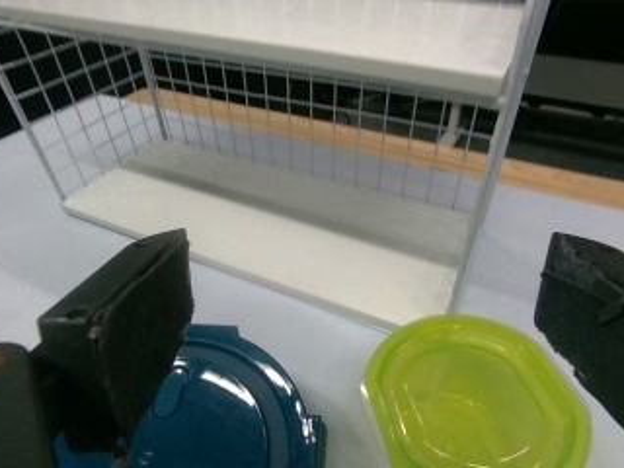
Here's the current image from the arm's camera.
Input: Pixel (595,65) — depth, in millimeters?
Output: 1468 mm
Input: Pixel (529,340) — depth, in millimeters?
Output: 235 mm
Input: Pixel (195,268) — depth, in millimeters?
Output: 377 mm
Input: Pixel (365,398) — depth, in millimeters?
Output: 219 mm
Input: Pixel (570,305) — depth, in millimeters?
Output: 81 mm
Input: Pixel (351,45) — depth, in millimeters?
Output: 212 mm
